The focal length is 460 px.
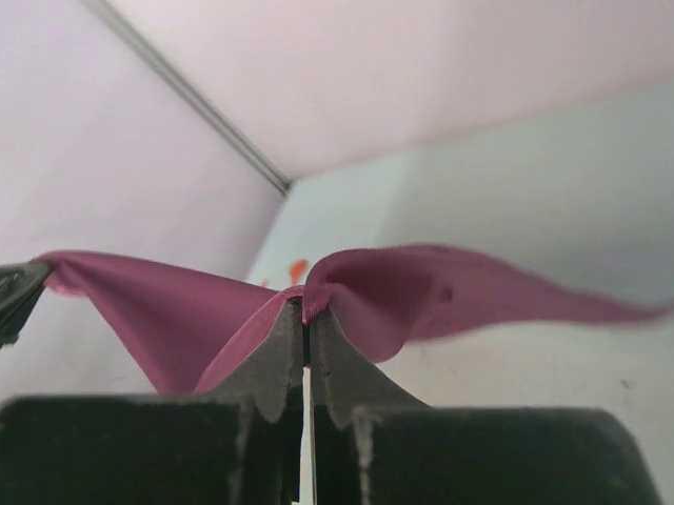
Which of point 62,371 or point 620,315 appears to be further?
point 62,371

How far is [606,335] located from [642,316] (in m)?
0.04

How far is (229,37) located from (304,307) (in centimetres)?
87.1

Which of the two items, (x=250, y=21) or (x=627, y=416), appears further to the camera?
(x=250, y=21)

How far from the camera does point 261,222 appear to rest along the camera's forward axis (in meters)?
1.16

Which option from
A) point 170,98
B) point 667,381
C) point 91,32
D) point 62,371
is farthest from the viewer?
point 170,98

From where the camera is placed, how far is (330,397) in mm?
73

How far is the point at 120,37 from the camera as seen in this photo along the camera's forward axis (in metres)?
0.92

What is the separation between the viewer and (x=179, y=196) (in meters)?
1.00

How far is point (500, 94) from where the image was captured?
0.77 metres

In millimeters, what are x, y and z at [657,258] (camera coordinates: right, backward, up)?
(348, -510, -6)

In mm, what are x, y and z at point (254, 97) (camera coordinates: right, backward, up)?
(-181, -976, 337)

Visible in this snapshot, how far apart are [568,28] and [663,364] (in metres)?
0.47

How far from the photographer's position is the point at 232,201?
43.40 inches

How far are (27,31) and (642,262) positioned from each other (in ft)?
3.39

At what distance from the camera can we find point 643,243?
0.53m

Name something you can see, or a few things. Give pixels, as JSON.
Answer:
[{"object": "utensils", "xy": [296, 269]}]

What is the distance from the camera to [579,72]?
695mm
